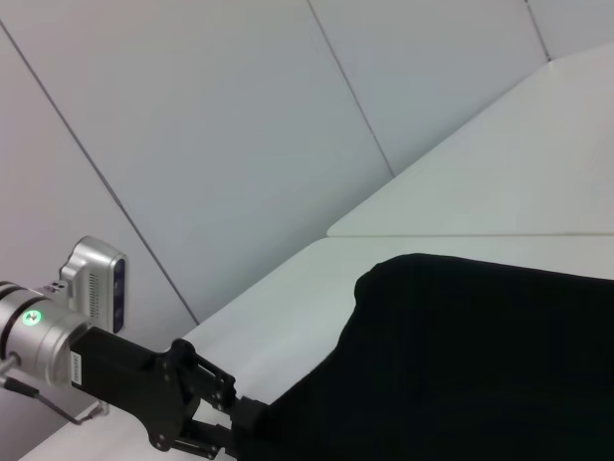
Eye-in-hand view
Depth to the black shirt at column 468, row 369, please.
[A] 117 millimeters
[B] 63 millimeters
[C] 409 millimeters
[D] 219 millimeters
C
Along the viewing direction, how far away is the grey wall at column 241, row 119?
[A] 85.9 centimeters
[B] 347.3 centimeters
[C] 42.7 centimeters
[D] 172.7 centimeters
A
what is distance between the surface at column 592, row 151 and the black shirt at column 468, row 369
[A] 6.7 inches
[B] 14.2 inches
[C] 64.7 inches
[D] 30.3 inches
B
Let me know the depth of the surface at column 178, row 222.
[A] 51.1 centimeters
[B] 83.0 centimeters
B
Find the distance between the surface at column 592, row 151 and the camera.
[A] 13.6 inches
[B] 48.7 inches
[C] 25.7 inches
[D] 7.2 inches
C
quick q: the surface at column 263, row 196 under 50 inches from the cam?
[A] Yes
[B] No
A
